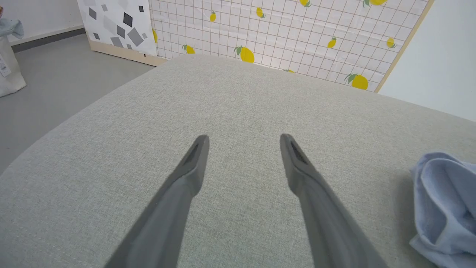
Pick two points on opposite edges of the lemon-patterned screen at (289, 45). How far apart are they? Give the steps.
Actual size: about 126.8 cm
Edges: (156, 45), (404, 45)
Apparent size = 404 - 156 = 248 px
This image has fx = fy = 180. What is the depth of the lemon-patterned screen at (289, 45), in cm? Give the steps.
Depth = focal length * actual size / apparent size = 180 * 126.8 / 248 = 92.0 cm
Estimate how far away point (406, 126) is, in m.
0.317
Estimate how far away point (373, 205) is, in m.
0.196
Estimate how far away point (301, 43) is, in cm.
86.5
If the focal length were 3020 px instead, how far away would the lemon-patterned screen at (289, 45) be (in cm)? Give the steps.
Depth = focal length * actual size / apparent size = 3020 * 126.8 / 248 = 1544.1 cm
